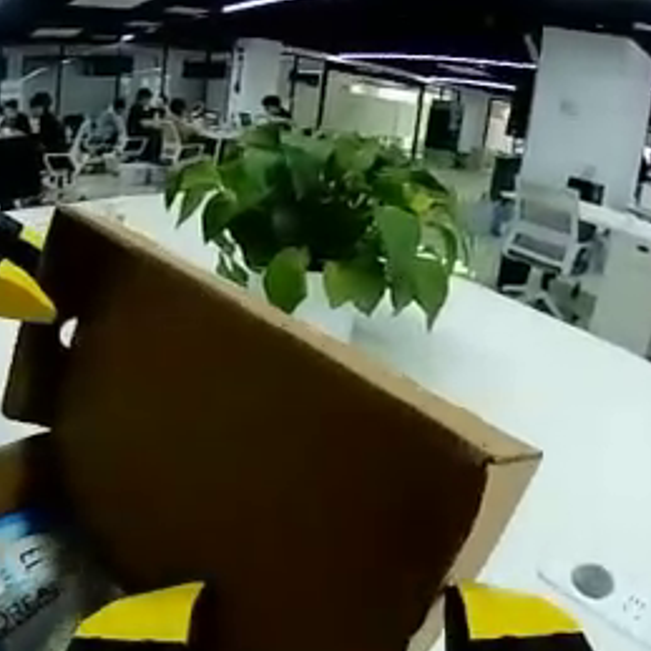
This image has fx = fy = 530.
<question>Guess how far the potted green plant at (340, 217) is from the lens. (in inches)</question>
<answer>22.1 in.</answer>
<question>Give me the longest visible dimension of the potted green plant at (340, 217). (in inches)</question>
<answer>14.5 in.</answer>
